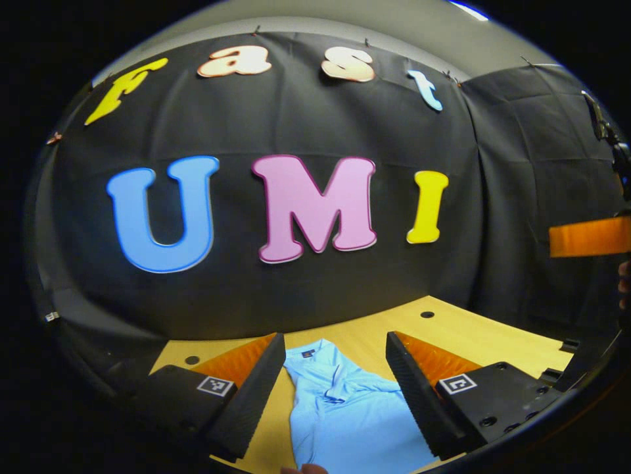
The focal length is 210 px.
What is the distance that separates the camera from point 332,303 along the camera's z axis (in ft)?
2.07

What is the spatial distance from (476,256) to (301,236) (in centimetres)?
78.2

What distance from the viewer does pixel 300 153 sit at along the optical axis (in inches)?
19.56

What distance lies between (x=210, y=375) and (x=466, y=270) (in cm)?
98.4

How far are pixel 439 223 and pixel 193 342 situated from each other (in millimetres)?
1002

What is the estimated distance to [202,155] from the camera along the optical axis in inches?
16.54

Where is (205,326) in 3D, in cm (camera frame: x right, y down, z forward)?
(-34.5, 30.3, 53.0)

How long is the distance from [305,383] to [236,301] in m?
0.31

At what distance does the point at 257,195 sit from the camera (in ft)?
1.60

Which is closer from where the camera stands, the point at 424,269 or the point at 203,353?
the point at 203,353

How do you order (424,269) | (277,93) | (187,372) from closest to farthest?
(187,372)
(277,93)
(424,269)

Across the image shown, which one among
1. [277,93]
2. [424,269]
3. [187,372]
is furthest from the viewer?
[424,269]

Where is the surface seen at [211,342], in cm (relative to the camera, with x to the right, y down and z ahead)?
(-35.8, 39.3, 56.2)

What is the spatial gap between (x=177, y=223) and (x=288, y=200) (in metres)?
0.28

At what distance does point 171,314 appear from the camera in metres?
0.48

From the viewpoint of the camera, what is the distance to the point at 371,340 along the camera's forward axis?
1.826 ft

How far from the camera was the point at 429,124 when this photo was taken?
56.8cm

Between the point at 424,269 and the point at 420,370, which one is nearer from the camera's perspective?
the point at 420,370

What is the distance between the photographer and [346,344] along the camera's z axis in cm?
55.4

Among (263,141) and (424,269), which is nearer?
(263,141)

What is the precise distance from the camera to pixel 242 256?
1.669ft

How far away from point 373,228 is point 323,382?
1.643 feet

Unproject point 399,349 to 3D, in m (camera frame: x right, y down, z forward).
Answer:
(0.050, 0.078, 0.103)
